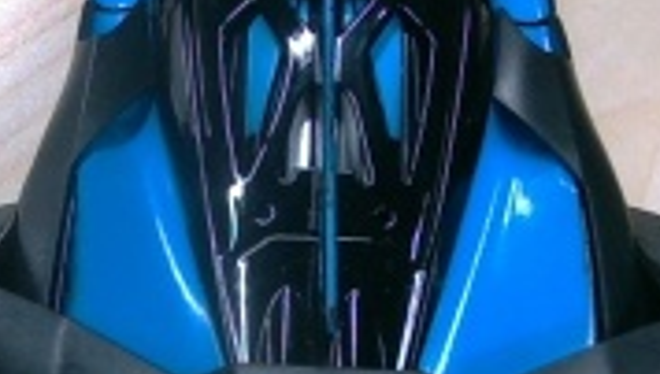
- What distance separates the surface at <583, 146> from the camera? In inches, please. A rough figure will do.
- 3 in
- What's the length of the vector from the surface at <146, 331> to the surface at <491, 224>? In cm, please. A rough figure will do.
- 3 cm
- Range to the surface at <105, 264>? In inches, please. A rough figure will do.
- 3 in
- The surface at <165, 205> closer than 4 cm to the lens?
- No
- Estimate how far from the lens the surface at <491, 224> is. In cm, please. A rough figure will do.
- 8 cm
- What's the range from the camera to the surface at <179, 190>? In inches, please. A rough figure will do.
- 3 in
